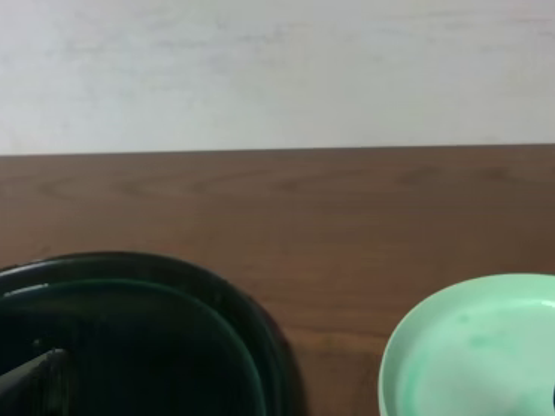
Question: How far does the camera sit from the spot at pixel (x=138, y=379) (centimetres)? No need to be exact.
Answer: 32

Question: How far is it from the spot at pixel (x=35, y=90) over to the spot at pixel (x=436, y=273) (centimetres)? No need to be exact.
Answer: 58

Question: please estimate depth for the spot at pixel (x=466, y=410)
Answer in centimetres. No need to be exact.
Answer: 26

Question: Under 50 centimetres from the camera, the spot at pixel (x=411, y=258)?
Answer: yep

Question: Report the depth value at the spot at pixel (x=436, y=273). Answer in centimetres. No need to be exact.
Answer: 38

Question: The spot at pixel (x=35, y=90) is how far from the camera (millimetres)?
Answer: 677

